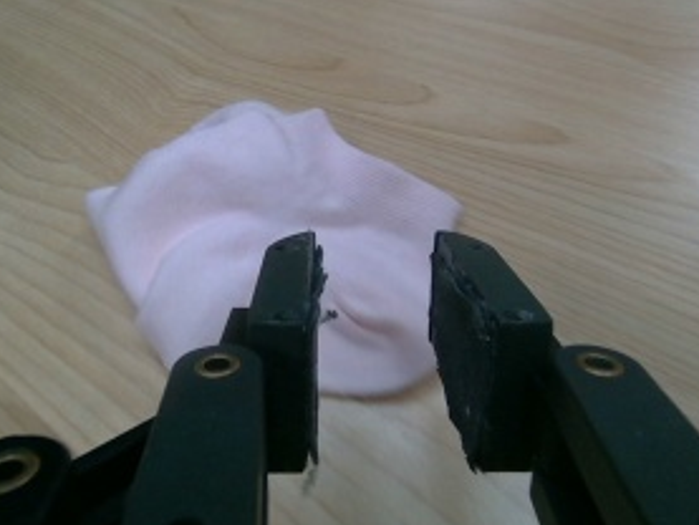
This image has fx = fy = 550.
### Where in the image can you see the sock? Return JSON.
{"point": [266, 200]}

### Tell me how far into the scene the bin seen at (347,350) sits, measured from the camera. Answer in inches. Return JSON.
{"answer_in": null}

